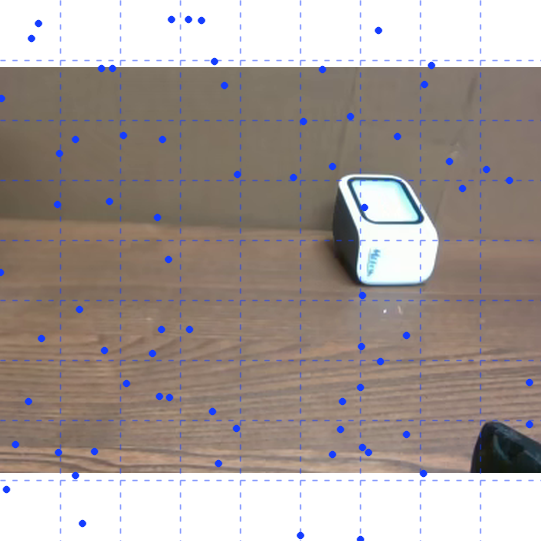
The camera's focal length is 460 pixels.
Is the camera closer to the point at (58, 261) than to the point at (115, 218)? yes
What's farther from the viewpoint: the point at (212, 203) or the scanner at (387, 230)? the point at (212, 203)
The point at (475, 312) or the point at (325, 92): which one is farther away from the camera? the point at (325, 92)
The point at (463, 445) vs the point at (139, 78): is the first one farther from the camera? no
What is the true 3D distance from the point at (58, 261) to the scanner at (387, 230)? about 36.5 centimetres
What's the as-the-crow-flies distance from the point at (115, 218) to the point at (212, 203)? about 13.7 centimetres
